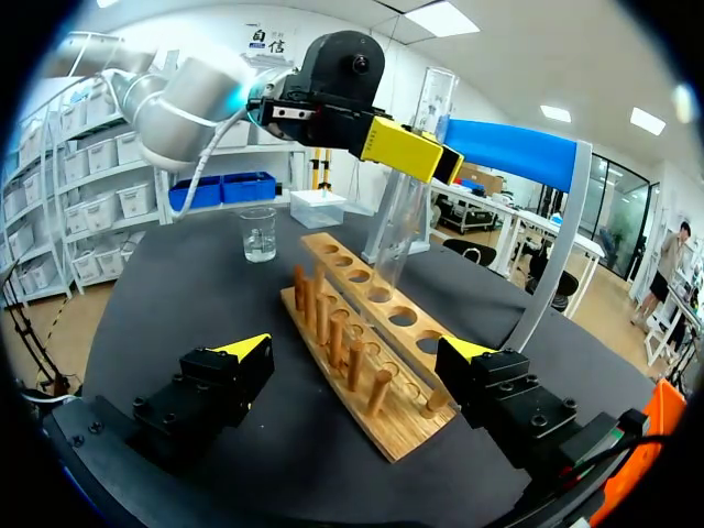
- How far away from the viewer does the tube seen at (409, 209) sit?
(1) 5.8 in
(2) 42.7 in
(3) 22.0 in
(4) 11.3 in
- 1
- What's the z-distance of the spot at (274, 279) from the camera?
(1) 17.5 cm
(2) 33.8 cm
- 2
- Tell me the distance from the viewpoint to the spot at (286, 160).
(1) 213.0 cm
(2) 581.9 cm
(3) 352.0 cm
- 1
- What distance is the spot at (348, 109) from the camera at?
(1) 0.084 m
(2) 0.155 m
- 2
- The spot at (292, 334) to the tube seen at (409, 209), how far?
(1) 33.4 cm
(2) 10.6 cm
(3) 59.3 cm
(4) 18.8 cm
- 4
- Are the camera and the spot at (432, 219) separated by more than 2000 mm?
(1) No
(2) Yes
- 2
